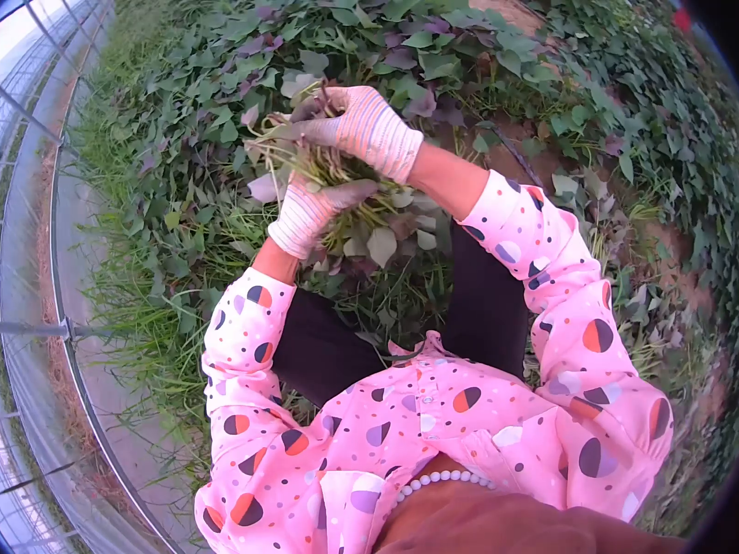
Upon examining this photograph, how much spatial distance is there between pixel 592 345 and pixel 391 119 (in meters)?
0.272

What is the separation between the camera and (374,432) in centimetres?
25.7

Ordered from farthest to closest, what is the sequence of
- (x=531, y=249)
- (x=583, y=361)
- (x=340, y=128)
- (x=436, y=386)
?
(x=436, y=386) → (x=531, y=249) → (x=340, y=128) → (x=583, y=361)

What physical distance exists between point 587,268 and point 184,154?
3.211ft

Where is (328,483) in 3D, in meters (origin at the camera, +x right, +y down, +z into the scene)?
(-0.027, 0.154, 0.169)

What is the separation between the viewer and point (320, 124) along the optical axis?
0.767 ft

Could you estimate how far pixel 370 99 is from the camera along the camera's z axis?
23.3cm

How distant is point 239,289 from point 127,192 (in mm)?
781

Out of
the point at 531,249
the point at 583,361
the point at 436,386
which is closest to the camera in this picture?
the point at 583,361

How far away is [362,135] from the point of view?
0.236 m

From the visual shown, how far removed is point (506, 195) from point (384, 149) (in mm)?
128

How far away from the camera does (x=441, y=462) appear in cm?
18.4

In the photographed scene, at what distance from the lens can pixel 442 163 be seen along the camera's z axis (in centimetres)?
25.3

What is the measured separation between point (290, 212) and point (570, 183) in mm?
813

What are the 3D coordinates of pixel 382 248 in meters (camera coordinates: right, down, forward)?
(0.020, -0.044, 0.447)

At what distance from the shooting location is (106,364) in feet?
1.657

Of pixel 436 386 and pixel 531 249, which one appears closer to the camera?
pixel 531 249

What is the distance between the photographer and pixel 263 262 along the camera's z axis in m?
0.318

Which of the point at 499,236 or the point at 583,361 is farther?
the point at 499,236

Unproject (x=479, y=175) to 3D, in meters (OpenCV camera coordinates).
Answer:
(0.112, -0.101, 0.257)

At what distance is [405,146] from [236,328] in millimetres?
278

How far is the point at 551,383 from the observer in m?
0.204
